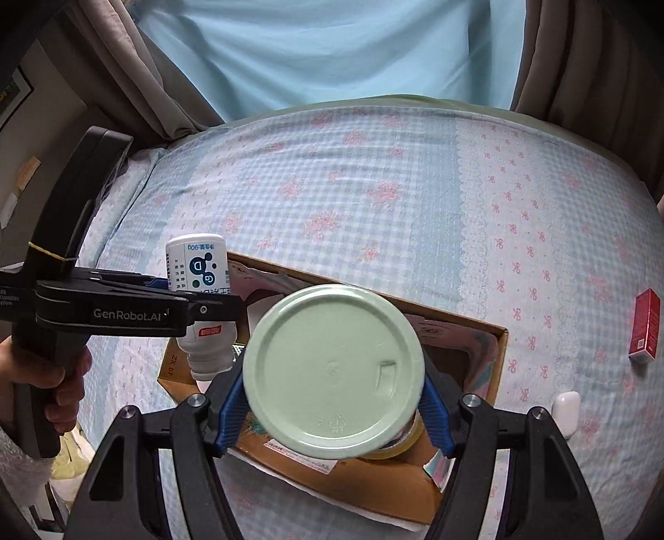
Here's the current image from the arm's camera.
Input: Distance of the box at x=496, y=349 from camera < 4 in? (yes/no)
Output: no
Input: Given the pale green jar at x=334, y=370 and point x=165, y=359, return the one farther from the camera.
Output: point x=165, y=359
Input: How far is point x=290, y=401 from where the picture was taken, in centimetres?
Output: 8.7 cm
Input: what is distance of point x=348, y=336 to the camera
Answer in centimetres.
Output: 9.7 cm
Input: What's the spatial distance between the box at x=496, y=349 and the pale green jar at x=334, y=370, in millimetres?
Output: 148 mm
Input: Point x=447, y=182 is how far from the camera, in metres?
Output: 0.344 m
